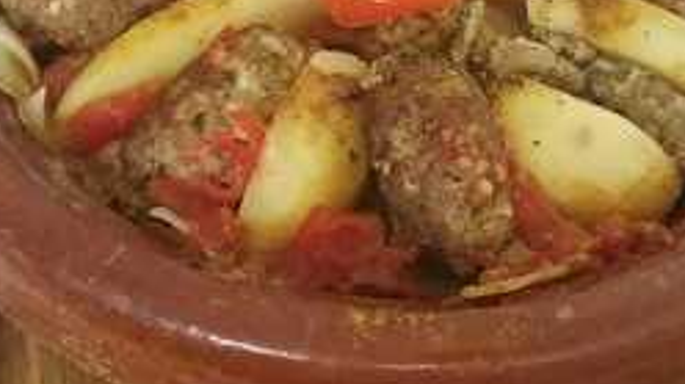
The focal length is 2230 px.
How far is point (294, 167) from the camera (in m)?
0.59
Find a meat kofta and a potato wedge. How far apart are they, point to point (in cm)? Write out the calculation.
Meat kofta: pixel (440, 161), depth ≈ 58.1 cm
Potato wedge: pixel (189, 34), depth ≈ 62.8 cm
Offset in the image plane ≈ 7.5 cm
Depth offset = 62.8 - 58.1 = 4.7 cm
Distance = √(offset in the image plane² + depth offset²) = √(7.5² + 4.7²) = 8.9 cm
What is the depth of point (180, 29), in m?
0.63
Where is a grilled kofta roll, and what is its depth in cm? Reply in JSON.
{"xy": [622, 98], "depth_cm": 62.5}
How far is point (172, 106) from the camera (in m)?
0.60
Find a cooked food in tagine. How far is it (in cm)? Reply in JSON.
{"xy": [371, 45], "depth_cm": 63.8}
